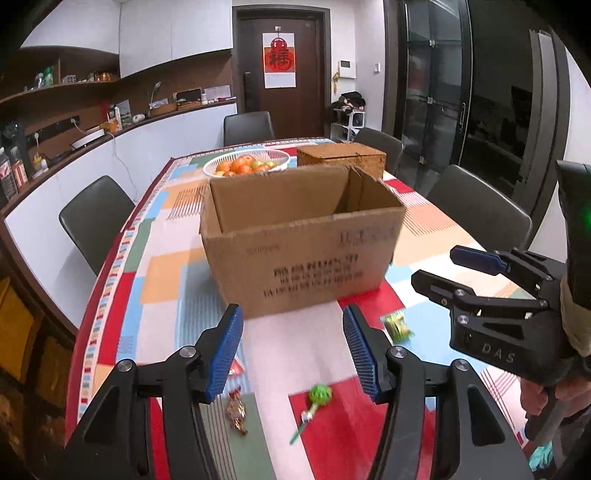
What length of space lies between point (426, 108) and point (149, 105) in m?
2.367

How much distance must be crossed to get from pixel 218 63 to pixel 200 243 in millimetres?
2069

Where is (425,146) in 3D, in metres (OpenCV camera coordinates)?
(1.043, -0.827, 1.423)

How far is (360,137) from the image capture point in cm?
95.1

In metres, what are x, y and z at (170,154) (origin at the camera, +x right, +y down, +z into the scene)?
(-1.084, -0.854, 1.663)

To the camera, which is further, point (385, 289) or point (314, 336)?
point (385, 289)

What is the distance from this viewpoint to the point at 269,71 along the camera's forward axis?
1.791 meters

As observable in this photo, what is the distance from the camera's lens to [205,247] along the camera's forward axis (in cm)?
20.7

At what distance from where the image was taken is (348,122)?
191.2 cm

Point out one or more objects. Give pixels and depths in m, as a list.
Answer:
- wrapped candy (236, 412): 0.192 m
- green packet (397, 325): 0.269 m
- open-topped cardboard box (303, 240): 0.228 m
- green lollipop (320, 394): 0.202 m
- lidded wicker box (342, 157): 0.573 m

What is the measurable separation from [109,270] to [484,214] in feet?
3.205

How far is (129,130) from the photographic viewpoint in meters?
1.254

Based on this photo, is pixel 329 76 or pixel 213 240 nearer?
pixel 213 240

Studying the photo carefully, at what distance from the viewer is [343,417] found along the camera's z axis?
197 millimetres

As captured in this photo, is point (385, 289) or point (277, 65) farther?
point (277, 65)

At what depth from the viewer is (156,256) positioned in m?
0.410

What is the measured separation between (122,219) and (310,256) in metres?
0.882

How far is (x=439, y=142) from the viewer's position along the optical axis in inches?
49.74
